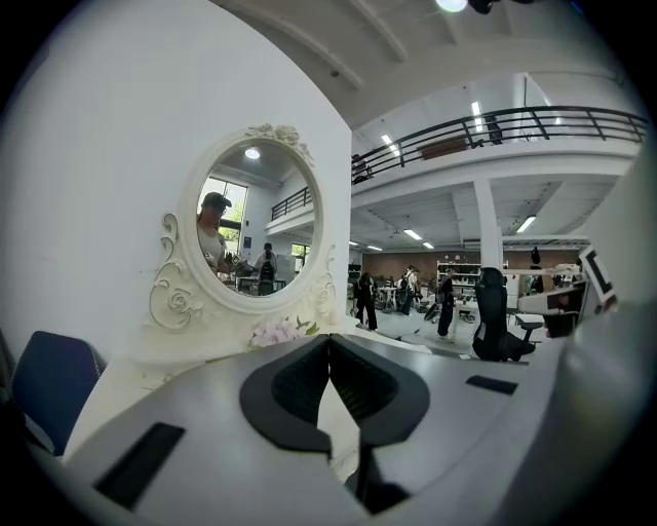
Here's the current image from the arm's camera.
Q1. is the point at (252, 144) further away than 40 inches from cam
Return JSON.
A1. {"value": false}

Q2. Estimate the distance that separates the point at (394, 162) and the point at (330, 213). (Unit: inches) Round it. Return JSON.
A2. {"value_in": 117}

Q3. Check if the point at (455, 280) is closer to camera than the point at (394, 162). Return JSON.
A3. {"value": false}

Q4. Give me the depth of the point at (254, 225). (Unit: inches) Round it. Return JSON.
A4. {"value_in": 20}

Q5. Could you check if the point at (309, 405) is closer to the camera than 7 inches? Return JSON.
A5. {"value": true}

Q6. From the camera's point of view, is the point at (450, 166) or the point at (330, 213) farther away? Return JSON.
A6. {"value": "point at (450, 166)"}

